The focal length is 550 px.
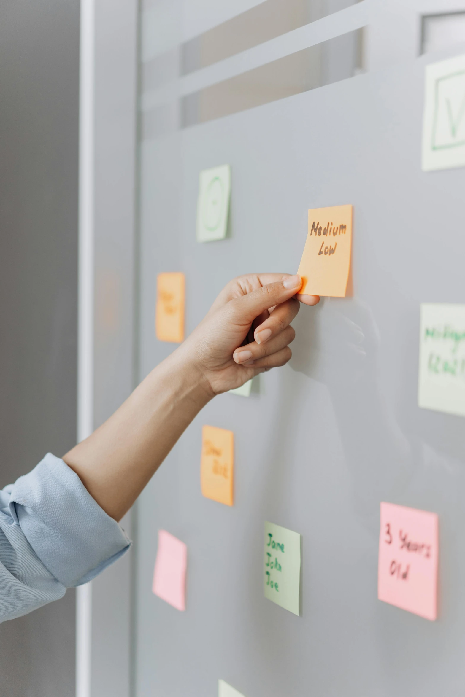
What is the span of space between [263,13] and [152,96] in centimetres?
29

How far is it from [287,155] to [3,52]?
1.87ft

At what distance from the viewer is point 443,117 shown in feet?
1.47

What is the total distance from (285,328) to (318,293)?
57mm

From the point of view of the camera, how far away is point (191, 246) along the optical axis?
0.80 m

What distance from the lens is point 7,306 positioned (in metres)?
0.94

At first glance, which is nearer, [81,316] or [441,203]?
[441,203]

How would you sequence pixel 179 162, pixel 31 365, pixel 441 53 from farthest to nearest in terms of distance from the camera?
pixel 31 365 > pixel 179 162 > pixel 441 53

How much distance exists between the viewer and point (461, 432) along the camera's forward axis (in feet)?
1.47

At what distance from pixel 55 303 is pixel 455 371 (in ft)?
2.41

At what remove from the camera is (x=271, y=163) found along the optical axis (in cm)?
64

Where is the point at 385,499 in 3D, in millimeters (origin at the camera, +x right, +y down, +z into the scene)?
(145, 143, 518)

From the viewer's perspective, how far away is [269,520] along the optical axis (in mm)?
663

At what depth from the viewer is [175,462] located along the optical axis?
0.84 meters

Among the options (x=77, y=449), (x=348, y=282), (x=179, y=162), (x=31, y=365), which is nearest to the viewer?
(x=348, y=282)

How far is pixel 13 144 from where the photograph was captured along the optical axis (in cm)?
91

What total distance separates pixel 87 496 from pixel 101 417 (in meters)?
0.39

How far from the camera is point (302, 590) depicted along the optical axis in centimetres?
61

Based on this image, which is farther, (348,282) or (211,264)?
(211,264)

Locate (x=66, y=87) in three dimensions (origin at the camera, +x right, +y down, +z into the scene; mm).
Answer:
(-290, -457, 957)

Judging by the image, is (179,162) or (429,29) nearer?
(429,29)

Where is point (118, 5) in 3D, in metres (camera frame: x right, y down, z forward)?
(-0.19, -0.57, 0.91)

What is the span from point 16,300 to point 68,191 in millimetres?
214
